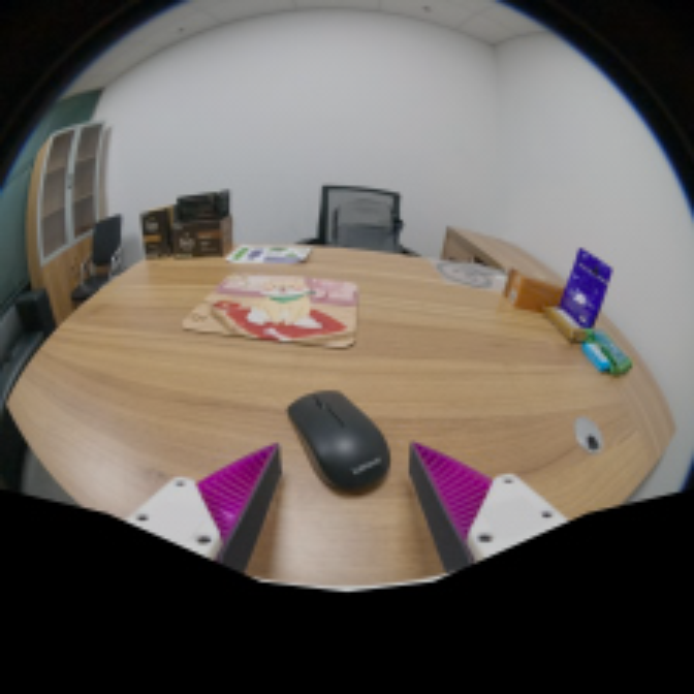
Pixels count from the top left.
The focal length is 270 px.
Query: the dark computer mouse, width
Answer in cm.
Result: about 5.8 centimeters
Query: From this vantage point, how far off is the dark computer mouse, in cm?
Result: about 19.7 centimeters
